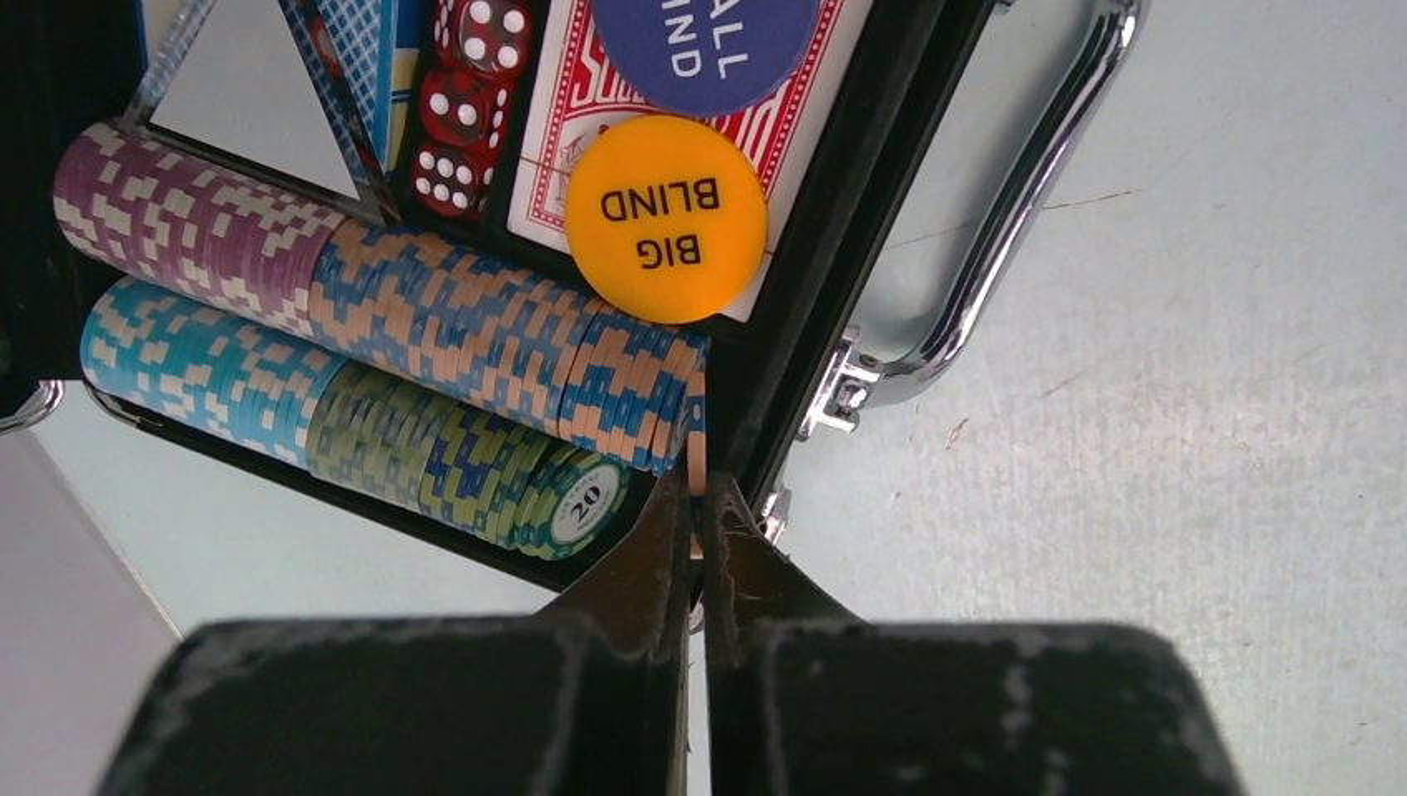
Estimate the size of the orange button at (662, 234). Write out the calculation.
Physical size ≈ 4.7 cm
Endpoints: (648, 318), (683, 119)
Size in the image = sqrt((683 - 648)^2 + (318 - 119)^2) = 202 px
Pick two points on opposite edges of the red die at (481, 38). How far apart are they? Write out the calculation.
Physical size ≈ 2.2 cm
Endpoints: (433, 38), (530, 38)
Size in the image = 530 - 433 = 97 px
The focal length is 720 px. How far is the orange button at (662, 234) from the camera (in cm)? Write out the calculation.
Depth = focal length * physical size / size in the image = 720 * 4.7 / 202 = 16.8 cm
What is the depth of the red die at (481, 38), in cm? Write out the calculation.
Depth = focal length * physical size / size in the image = 720 * 2.2 / 97 = 16.3 cm
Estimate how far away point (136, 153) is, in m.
0.174
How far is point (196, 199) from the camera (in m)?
0.172
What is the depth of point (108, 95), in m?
0.174
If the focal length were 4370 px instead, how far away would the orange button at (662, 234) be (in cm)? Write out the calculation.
Depth = focal length * physical size / size in the image = 4370 * 4.7 / 202 = 101.7 cm
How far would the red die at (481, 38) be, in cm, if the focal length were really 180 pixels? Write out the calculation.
Depth = focal length * physical size / size in the image = 180 * 2.2 / 97 = 4.1 cm
